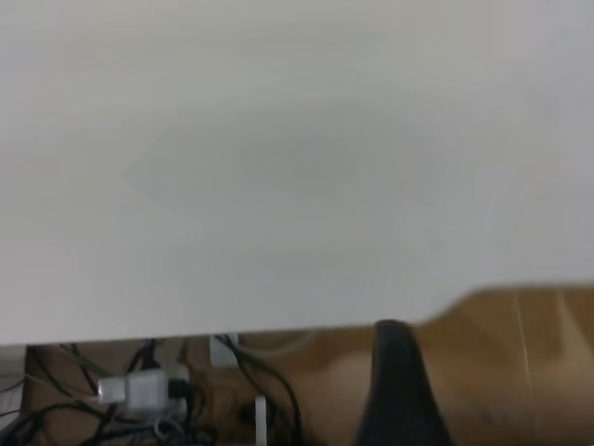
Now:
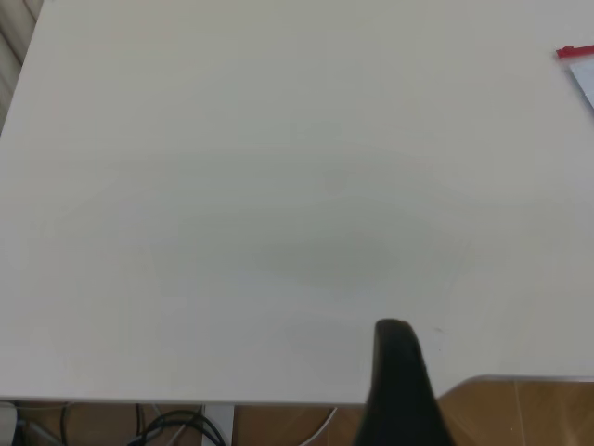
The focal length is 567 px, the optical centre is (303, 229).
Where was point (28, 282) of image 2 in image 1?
[6, 224]
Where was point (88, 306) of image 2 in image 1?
[74, 245]
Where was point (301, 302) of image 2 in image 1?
[296, 225]
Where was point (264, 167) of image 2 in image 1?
[243, 77]
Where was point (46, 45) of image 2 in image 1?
out of view
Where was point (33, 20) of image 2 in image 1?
out of view
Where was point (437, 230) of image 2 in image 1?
[436, 136]
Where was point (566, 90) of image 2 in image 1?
out of view
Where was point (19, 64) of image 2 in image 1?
out of view
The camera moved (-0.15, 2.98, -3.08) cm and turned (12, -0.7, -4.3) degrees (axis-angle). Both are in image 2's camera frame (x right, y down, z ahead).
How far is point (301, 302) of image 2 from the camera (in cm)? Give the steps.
Same point in image 1: (296, 225)
Lens distortion: small
With the camera's turn undone = (296, 225) rotated by (-12, 0.7, 4.3) degrees = (299, 345)
Disparity in y = 345 - 302 = 43 px
Pixels from centre = 345 - 229 = 116 px
Depth = (focal length · move down - pixels from centre · move ahead) / disparity = (567 · 2.98 - 116 · (-3.08)) / 43 = (1689.66 - (-357.28)) / 43 = 2046.94 / 43 = 47.6 cm
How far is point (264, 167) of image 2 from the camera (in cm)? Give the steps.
Same point in image 1: (243, 77)
Lens distortion: small
With the camera's turn undone = (243, 77) rotated by (-12, 0.7, 4.3) degrees = (259, 196)
Disparity in y = 196 - 167 = 29 px
Pixels from centre = 196 - 229 = -33 px
Depth = (focal length · move down - pixels from centre · move ahead) / disparity = (567 · 2.98 - (-33) · (-3.08)) / 29 = (1689.66 - 101.64) / 29 = 1588.02 / 29 = 54.8 cm
